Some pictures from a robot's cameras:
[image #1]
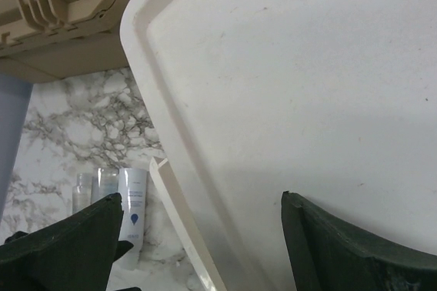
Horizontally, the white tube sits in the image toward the left.
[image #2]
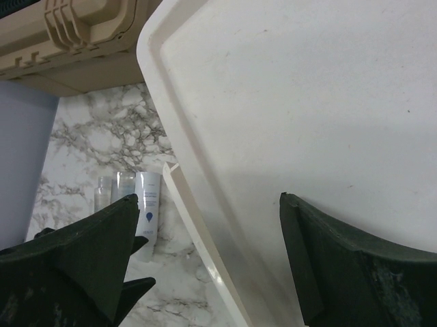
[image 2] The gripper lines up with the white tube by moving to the left.
